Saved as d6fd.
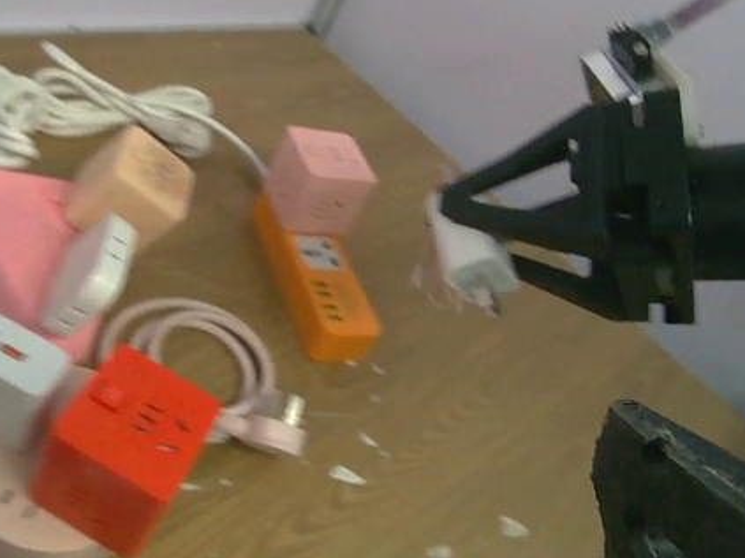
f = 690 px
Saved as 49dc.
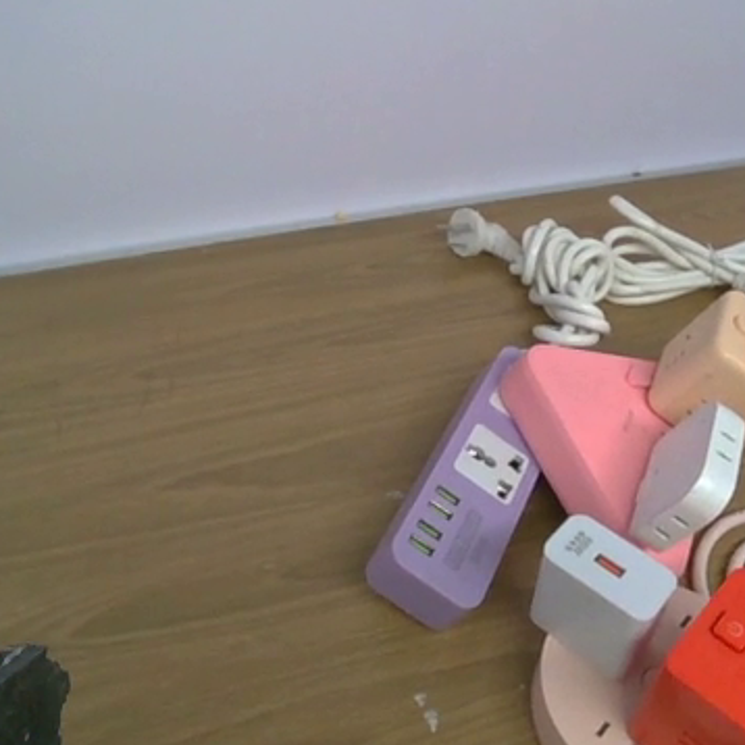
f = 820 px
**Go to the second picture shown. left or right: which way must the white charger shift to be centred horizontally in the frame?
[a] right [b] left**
b

